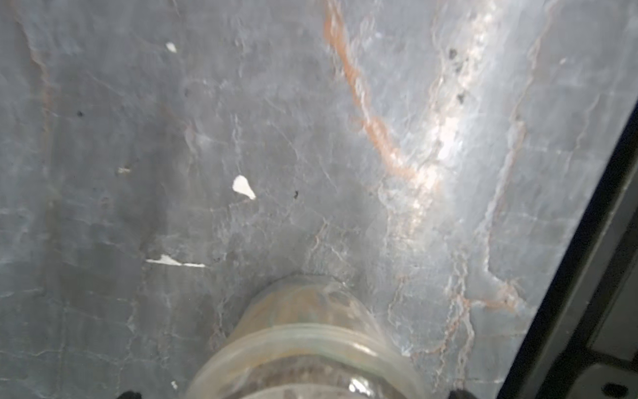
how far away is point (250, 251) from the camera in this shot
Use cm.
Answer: About 14.0 cm.
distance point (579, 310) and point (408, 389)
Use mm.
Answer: About 107 mm.
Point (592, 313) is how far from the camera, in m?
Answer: About 0.151 m.
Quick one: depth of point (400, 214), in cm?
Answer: About 13.9 cm.
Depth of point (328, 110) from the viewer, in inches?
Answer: About 5.1 in.
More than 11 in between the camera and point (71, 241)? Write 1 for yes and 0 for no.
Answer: 0
